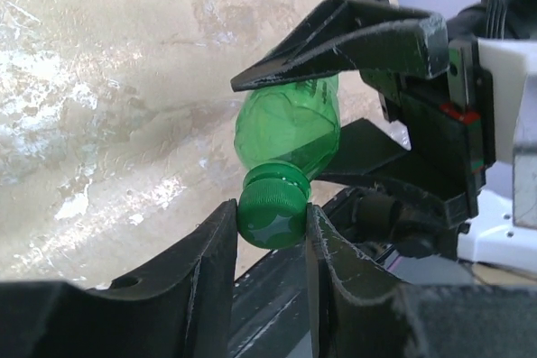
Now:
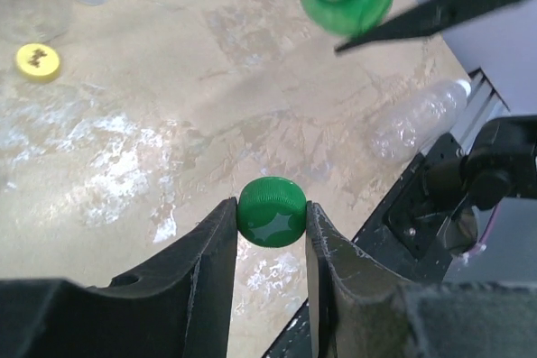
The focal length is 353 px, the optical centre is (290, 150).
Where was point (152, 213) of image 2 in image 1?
[62, 183]
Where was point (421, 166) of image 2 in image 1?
[355, 192]
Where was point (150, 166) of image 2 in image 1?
[74, 129]
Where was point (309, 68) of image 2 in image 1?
hidden
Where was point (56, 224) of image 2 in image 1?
out of view
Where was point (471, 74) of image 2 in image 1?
hidden
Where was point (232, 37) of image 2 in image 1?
[211, 5]
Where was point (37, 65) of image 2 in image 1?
out of view
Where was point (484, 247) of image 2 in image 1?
hidden
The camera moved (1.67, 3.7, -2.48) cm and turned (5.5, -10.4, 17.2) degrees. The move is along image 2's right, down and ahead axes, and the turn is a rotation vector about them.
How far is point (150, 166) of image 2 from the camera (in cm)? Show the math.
In image 1: (74, 129)
Lens distortion: small
With the camera's turn undone = (74, 129) rotated by (-5.5, 10.4, -17.2) degrees = (160, 213)
Shift in y = 213 − 166 = 47 px
Pixels from centre = 213 − 150 = 63 px
Depth = (focal length × move down − pixels from centre × move ahead) ÷ shift = (353 × 3.7 − 63 × (-2.48)) ÷ 47 = (1306.1 − (-156.24)) ÷ 47 = 1462.34 ÷ 47 = 31.1 cm
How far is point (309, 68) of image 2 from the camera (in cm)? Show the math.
In image 1: hidden, so can't triangulate
Depth ≈ 43.5 cm
